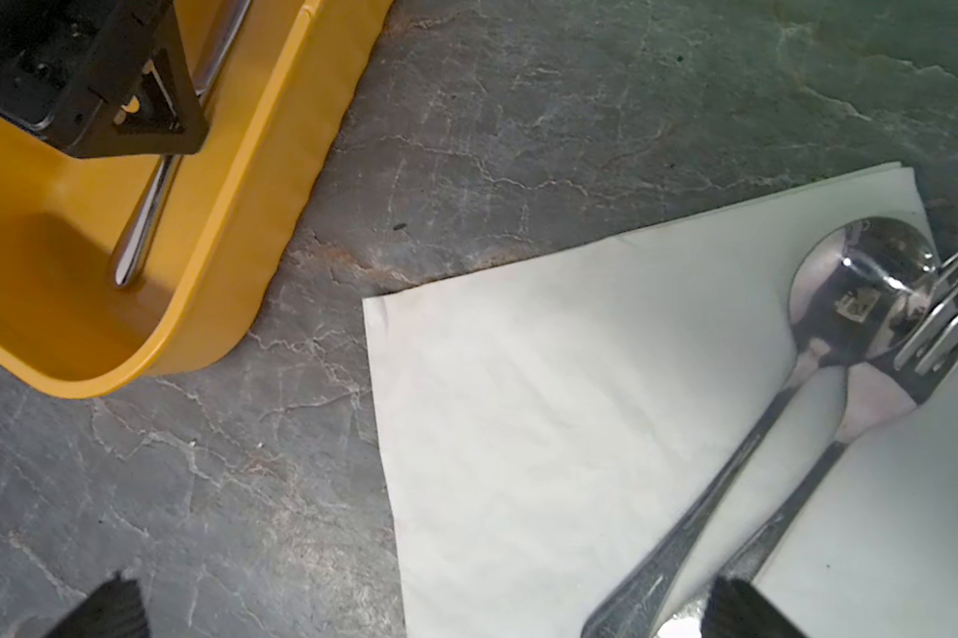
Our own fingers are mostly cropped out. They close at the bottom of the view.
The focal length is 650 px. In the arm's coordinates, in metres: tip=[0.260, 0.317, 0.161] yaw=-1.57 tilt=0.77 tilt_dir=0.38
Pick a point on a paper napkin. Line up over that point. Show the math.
Paper napkin: pixel (537, 392)
Going straight down, the gripper lands at: (553, 497)
Gap right in the picture ≈ -0.004 m
Gap up in the picture ≈ 0.034 m
Picture right, in the arm's axes = (cos(yaw), sin(yaw)) = (cos(-1.57), sin(-1.57)) = (0.001, -1.000)
Picture up, in the arm's axes = (-sin(yaw), cos(yaw)) = (1.000, 0.001)
Move = gap right · picture right + gap up · picture up = -0.004 · (0.001, -1.000) + 0.034 · (1.000, 0.001) = (0.034, 0.004) m
Goal = tip + move = (0.260, 0.317) + (0.034, 0.004) = (0.294, 0.321) m
Distance to move = √(0.034² + 0.004²) = 0.034 m
Lined up already (within 0.02 m)? 0.034 ≥ 0.02, so no
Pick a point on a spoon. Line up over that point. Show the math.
Spoon: pixel (737, 462)
Going straight down, the gripper lands at: (553, 497)
Gap right in the picture ≈ 0.060 m
Gap up in the picture ≈ 0.012 m
Picture right, in the arm's axes = (cos(yaw), sin(yaw)) = (cos(-1.57), sin(-1.57)) = (0.001, -1.000)
Picture up, in the arm's axes = (-sin(yaw), cos(yaw)) = (1.000, 0.001)
Move = gap right · picture right + gap up · picture up = 0.060 · (0.001, -1.000) + 0.012 · (1.000, 0.001) = (0.012, -0.060) m
Goal = tip + move = (0.260, 0.317) + (0.012, -0.060) = (0.272, 0.257) m
Distance to move = √(0.012² + (-0.060)²) = 0.061 m
Lined up already (within 0.02 m)? 0.061 ≥ 0.02, so no
